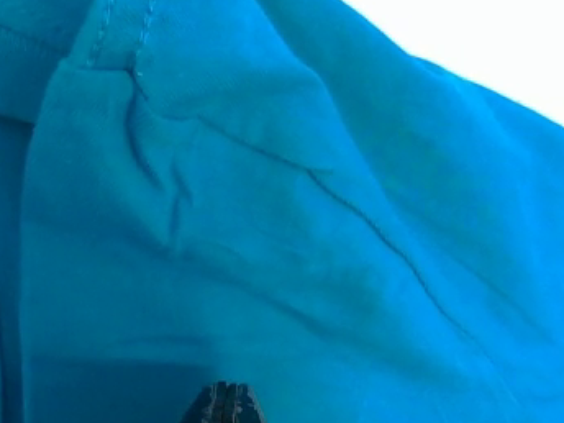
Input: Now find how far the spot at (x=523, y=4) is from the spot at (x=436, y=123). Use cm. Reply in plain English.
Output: The vector from the spot at (x=436, y=123) to the spot at (x=523, y=4) has a length of 5.0 cm.
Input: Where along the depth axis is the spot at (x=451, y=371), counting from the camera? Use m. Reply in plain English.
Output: From the viewpoint of this photo, the spot at (x=451, y=371) is 0.175 m away.
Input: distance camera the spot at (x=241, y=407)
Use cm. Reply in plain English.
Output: The depth of the spot at (x=241, y=407) is 12.1 cm.
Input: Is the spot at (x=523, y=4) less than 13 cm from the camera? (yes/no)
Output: no
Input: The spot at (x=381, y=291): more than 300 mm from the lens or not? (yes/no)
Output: no
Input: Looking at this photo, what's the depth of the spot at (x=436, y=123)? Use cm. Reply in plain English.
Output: The distance from the camera to the spot at (x=436, y=123) is 15.7 cm.
